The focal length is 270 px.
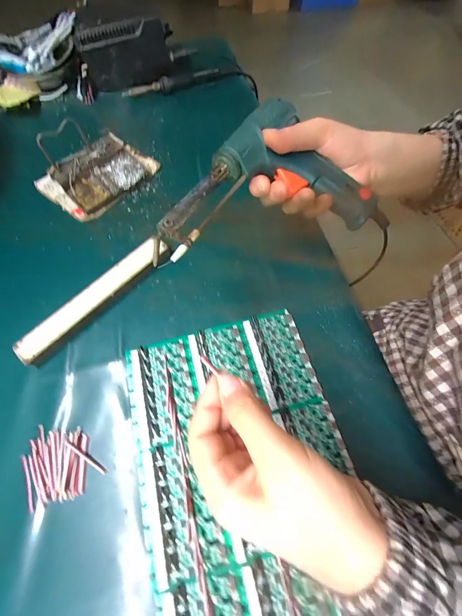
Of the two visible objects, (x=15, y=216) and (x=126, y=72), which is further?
(x=126, y=72)

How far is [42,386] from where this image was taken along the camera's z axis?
0.289m

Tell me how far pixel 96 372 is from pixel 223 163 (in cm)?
24.3

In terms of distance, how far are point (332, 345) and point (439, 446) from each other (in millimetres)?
138

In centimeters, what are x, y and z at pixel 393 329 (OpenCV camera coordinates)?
(20.3, 2.7, 34.1)

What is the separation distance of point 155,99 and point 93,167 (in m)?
0.196

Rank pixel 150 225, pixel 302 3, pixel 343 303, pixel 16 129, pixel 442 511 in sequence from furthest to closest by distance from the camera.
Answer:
pixel 302 3
pixel 16 129
pixel 150 225
pixel 343 303
pixel 442 511

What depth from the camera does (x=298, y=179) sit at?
0.807ft

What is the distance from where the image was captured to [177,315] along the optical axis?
0.323m

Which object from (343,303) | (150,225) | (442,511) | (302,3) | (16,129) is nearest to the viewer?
(442,511)

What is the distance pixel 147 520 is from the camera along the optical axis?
234 mm

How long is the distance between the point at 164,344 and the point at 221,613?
8.84 inches

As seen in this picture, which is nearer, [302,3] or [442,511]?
[442,511]

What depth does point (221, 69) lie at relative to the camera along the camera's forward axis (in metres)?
0.505

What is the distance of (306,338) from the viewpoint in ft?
0.999

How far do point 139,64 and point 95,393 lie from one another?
534 millimetres

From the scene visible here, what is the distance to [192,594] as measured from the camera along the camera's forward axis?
0.214 m

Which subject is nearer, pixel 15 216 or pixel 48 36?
pixel 15 216

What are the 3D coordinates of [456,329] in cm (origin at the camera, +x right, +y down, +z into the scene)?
(18.1, 1.8, 22.0)

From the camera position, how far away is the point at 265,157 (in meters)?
0.236

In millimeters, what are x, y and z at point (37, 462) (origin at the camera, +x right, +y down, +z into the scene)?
(-181, 144, 255)

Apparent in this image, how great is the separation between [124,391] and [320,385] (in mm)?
202

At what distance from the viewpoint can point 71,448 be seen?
25.9cm
